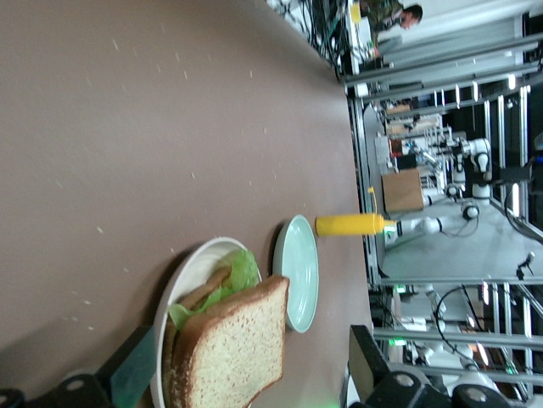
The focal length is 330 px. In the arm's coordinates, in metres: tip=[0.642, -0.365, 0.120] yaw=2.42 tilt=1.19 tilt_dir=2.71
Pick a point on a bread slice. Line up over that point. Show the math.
Bread slice: at (229, 354)
Where the gripper would land: (74, 320)
Offset right in the image ≈ 0.099 m
Offset up in the image ≈ -0.040 m
Image right, in the arm's axes = (cos(yaw), sin(yaw)) = (cos(2.42), sin(2.42)) = (-0.751, 0.661)
Image up, in the arm's axes = (-sin(yaw), cos(yaw)) = (-0.661, -0.751)
Move = offset right × image right + offset up × image up = 0.099 × (-0.751, 0.661) + (-0.040) × (-0.661, -0.751) = (-0.048, 0.095) m
Goal = tip + move = (0.642, -0.365) + (-0.048, 0.095) = (0.594, -0.270) m
Distance to move = √((-0.048)² + 0.095²) = 0.106 m
Lined up before moving (within 0.02 m)? 0.106 ≥ 0.02, so no
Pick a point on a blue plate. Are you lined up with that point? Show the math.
Blue plate: at (294, 255)
Where the gripper would land: (74, 320)
Offset right in the image ≈ 0.428 m
Offset up in the image ≈ 0.054 m
Image right, in the arm's axes = (cos(yaw), sin(yaw)) = (cos(2.42), sin(2.42)) = (-0.751, 0.661)
Image up, in the arm's axes = (-sin(yaw), cos(yaw)) = (-0.661, -0.751)
Move = offset right × image right + offset up × image up = 0.428 × (-0.751, 0.661) + 0.054 × (-0.661, -0.751) = (-0.357, 0.242) m
Goal = tip + move = (0.642, -0.365) + (-0.357, 0.242) = (0.285, -0.123) m
Distance to move = √((-0.357)² + 0.242²) = 0.431 m
Lined up (within 0.02 m)? 0.431 ≥ 0.02, so no
